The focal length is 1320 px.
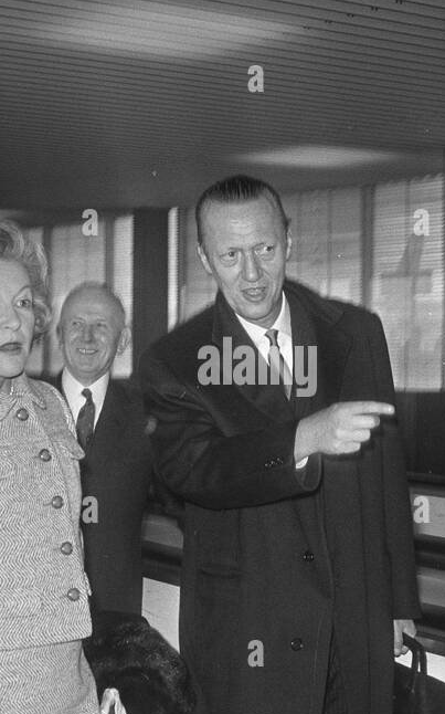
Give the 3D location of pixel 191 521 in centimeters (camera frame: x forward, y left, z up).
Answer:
(244, 6, -30)

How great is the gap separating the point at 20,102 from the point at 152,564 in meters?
7.50

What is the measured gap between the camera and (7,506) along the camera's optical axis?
1919 mm

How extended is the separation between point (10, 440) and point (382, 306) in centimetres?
1414

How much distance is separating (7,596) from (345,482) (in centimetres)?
69

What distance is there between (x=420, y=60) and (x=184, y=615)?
737 centimetres

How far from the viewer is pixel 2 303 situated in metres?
1.95

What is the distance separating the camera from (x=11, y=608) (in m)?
1.91

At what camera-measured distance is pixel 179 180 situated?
1491cm

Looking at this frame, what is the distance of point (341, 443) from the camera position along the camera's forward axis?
202cm

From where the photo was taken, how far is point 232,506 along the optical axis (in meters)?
2.28

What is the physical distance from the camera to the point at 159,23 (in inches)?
327

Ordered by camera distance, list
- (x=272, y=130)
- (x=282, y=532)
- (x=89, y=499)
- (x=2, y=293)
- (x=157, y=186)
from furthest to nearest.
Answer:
1. (x=157, y=186)
2. (x=272, y=130)
3. (x=89, y=499)
4. (x=282, y=532)
5. (x=2, y=293)

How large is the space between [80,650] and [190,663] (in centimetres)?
41

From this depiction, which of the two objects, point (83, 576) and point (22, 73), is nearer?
point (83, 576)

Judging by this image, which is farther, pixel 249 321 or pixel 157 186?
pixel 157 186

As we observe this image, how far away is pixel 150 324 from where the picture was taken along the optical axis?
59.9 ft

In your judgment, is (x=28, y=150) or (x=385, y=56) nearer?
(x=385, y=56)

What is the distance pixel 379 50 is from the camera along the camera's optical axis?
8.94m

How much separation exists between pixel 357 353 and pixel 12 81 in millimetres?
7934

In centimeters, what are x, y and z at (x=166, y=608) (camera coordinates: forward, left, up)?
(370, 16, -71)

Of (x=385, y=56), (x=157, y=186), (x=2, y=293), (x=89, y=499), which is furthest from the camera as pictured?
(x=157, y=186)

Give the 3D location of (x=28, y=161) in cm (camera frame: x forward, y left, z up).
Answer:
(1332, 193, 194)
